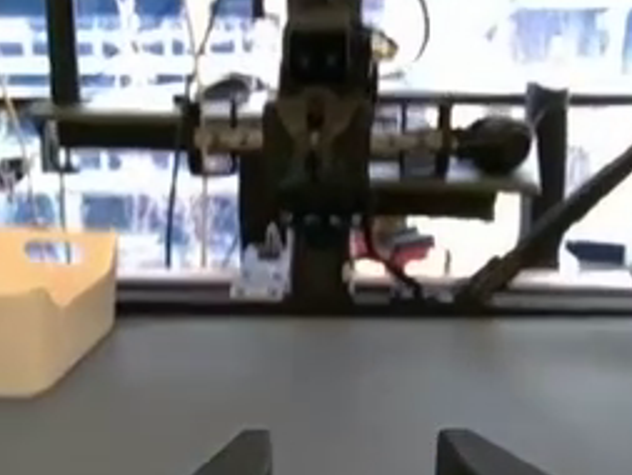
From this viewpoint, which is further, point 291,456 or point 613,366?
point 613,366

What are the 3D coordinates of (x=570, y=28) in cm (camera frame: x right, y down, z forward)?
(99.7, -81.1, 332.4)

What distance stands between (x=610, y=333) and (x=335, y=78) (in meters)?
0.33

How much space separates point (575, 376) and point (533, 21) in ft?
9.62

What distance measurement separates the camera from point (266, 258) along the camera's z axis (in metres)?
0.85

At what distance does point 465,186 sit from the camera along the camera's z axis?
1116 millimetres

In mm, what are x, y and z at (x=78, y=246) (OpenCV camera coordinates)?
(-215, 9, 724)

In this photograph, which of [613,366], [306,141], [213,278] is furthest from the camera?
[213,278]

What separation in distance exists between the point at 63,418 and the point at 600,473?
1.135 ft

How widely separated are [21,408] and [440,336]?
347 millimetres

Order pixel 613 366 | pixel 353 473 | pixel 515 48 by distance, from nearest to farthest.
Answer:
1. pixel 353 473
2. pixel 613 366
3. pixel 515 48

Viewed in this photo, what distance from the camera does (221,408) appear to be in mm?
550

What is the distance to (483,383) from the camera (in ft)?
1.97

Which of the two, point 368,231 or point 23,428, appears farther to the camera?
point 368,231

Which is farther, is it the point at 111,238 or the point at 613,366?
the point at 111,238

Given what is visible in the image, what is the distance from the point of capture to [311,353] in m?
0.65

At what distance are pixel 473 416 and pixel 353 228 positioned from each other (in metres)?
0.25

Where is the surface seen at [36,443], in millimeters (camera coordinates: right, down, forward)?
(-179, 131, 496)

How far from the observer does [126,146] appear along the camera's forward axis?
1.26m

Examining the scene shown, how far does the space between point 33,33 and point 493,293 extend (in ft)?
9.49

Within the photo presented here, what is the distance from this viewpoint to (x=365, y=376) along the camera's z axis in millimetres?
607

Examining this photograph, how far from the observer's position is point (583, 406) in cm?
56.5

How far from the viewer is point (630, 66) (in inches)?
132.74
